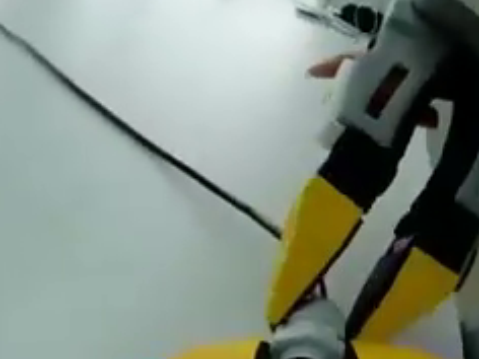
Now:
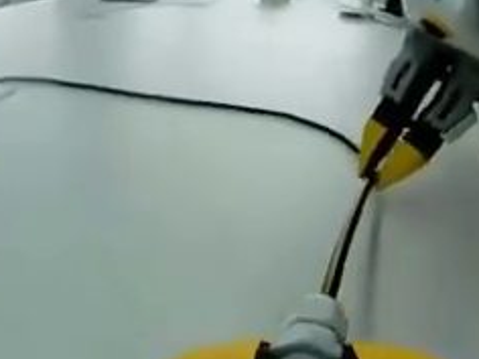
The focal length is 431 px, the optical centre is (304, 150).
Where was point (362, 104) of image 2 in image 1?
[311, 111]
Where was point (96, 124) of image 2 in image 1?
[32, 78]
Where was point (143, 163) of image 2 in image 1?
[77, 134]
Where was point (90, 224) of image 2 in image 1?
[11, 200]
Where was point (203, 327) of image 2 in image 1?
[134, 351]
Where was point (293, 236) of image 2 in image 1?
[235, 252]
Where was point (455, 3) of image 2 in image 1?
moved
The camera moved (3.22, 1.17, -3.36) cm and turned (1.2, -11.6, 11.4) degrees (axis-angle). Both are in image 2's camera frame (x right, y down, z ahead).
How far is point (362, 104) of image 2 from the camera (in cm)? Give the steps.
In image 1: (311, 111)
Lens distortion: small
Without the rotation = (311, 111) rotated by (-1.2, 11.6, -11.4) degrees = (392, 110)
Disparity in x = 392 − 362 = 30 px
Pixels from centre = 392 − 304 = 88 px
Depth = (focal length × move right − pixels from centre × move ahead) ÷ disparity = (431 × 3.22 − 88 × (-3.36)) ÷ 30 = (1387.82 − (-295.68)) ÷ 30 = 1683.5 ÷ 30 = 56.1 cm
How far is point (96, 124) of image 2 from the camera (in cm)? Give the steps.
In image 1: (32, 78)
Lens distortion: too large to triangulate
Depth ≈ 40.9 cm
